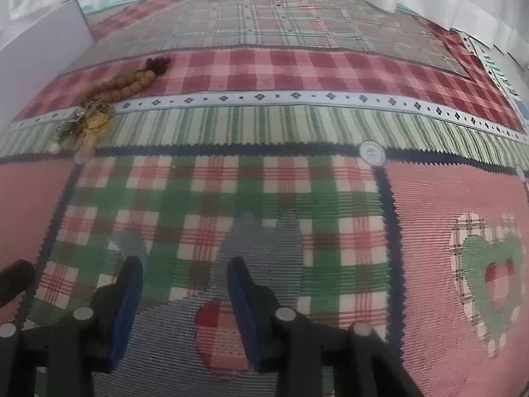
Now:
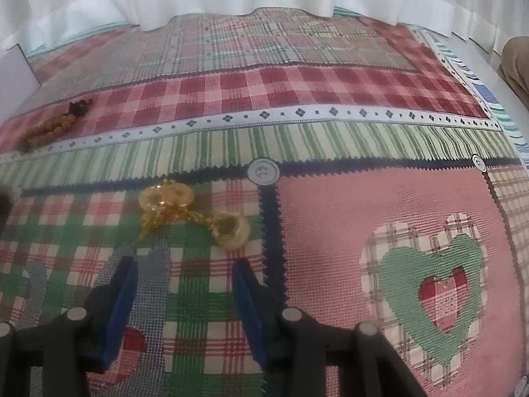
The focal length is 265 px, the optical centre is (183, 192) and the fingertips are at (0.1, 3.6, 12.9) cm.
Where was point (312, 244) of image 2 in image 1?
[418, 224]
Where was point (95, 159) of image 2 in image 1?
[192, 120]
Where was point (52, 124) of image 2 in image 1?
[125, 79]
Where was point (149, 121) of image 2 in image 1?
[246, 87]
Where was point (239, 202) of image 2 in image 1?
[359, 179]
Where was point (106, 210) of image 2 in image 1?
[218, 176]
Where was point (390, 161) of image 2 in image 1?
[463, 159]
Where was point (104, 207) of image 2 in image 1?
[215, 172]
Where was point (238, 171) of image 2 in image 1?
[351, 149]
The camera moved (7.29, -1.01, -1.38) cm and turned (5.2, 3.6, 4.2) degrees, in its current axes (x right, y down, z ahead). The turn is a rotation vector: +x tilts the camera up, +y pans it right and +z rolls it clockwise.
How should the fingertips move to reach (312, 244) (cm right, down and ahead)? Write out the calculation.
Match in image 1: (418, 224)
Lens distortion: too large to triangulate
Depth ≈ 14.6 cm
Right of the camera ≈ 7.9 cm
Down from the camera ≈ 3.2 cm
Offset = (right, down, depth) − fingertips = (7.9, 3.2, 14.6) − (0.1, 3.6, 12.9) = (7.8, -0.4, 1.7) cm
Is that point where the fingertips would close? no
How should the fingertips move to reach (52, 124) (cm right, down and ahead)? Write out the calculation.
Match in image 1: (125, 79)
Lens distortion: too large to triangulate
Depth ≈ 29.2 cm
Right of the camera ≈ -16.2 cm
Down from the camera ≈ -8.5 cm
Offset = (right, down, depth) − fingertips = (-16.2, -8.5, 29.2) − (0.1, 3.6, 12.9) = (-16.3, -12.1, 16.3) cm
Is that point where the fingertips would close? no
